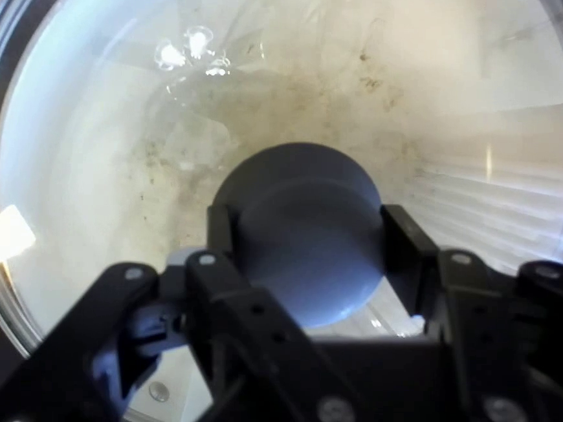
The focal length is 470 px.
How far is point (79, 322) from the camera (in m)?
0.100
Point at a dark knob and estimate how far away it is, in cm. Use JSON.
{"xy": [308, 247], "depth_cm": 15.4}
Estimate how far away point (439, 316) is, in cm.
11.3
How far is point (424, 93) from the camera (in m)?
0.258
